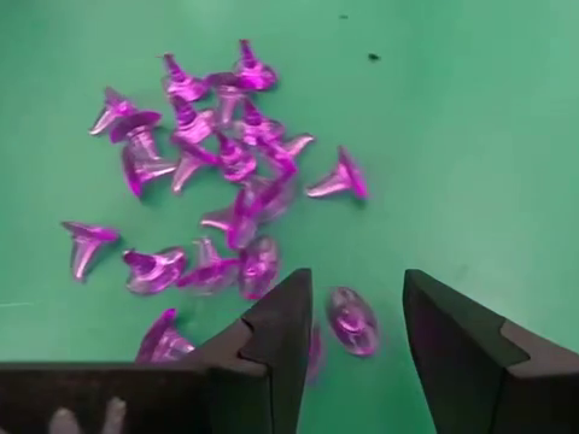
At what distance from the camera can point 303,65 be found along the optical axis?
7.26 inches

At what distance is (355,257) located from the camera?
0.467 feet

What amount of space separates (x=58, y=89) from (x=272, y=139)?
0.123 meters

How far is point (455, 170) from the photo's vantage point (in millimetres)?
148

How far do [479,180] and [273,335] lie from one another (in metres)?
0.113

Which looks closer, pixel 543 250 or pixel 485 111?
pixel 543 250

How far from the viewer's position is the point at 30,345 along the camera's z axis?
154mm

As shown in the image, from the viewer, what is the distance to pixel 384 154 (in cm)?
15.7

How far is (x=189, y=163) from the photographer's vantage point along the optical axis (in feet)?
0.560

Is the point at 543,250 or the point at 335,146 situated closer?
the point at 543,250

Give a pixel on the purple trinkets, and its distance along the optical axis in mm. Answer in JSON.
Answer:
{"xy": [234, 162], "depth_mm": 167}

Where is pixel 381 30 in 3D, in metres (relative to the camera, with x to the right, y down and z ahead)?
(0.044, -0.089, 0.184)

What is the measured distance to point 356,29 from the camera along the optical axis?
0.617 ft

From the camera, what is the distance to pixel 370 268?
0.139m

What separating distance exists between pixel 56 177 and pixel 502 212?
190mm

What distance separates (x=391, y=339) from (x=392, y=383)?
1.4 cm

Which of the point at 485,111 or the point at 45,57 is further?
the point at 45,57

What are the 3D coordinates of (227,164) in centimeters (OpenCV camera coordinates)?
(-2.6, -2.2, 16.7)
